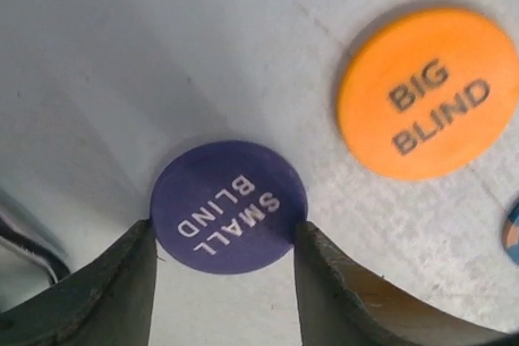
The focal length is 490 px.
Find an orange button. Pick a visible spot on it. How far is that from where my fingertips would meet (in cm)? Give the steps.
Where the fingertips would meet: at (225, 229), depth ≈ 14.9 cm
Orange button: at (430, 94), depth ≈ 12.8 cm
Forward = object depth − fingertip depth = 12.8 − 14.9 = -2.1 cm
Right of the fingertips ≈ 5.4 cm
Down from the fingertips ≈ -3.8 cm
Straight-line distance = √(forward² + right² + down²) = √((-2.1)² + 5.4² + (-3.8)²) = 6.9 cm
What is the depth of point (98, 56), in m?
0.123
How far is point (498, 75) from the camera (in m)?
0.126
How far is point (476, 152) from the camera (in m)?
0.138
